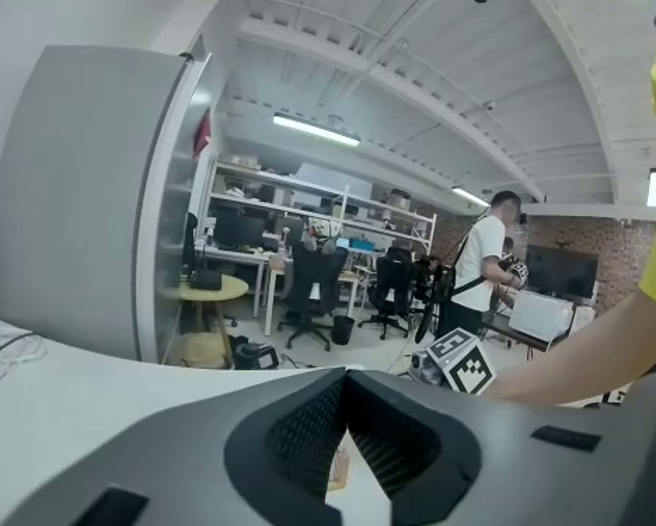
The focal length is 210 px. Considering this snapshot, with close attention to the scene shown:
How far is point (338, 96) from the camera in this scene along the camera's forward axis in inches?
89.82

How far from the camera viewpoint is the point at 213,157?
2584mm

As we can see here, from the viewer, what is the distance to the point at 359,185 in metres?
4.197

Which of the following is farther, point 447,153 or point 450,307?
point 447,153

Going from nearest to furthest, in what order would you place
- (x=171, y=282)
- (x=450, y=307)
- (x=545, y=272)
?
1. (x=171, y=282)
2. (x=450, y=307)
3. (x=545, y=272)

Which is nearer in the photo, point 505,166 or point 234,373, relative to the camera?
point 234,373

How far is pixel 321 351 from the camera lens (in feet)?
6.691

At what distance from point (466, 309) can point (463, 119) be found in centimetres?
233.5

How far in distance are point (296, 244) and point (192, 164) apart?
4.199 ft

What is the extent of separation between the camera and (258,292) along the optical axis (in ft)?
8.367

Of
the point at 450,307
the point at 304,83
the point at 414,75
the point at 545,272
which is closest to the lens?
the point at 450,307

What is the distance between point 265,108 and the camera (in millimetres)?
2804

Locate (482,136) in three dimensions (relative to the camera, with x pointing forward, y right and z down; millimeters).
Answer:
(2103, 1982, -1674)

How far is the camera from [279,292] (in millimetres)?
2987

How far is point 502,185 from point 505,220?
3473 millimetres

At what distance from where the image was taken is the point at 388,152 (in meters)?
3.455

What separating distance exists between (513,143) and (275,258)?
3452 mm

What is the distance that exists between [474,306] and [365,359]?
4.163ft

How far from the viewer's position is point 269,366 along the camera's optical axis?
1461 millimetres

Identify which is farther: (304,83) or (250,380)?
(304,83)

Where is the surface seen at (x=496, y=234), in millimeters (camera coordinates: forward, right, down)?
(982, 950, -160)

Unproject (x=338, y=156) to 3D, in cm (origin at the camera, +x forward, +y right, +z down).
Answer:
(355.5, 15.9, -190.1)

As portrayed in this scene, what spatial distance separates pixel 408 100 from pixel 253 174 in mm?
2206
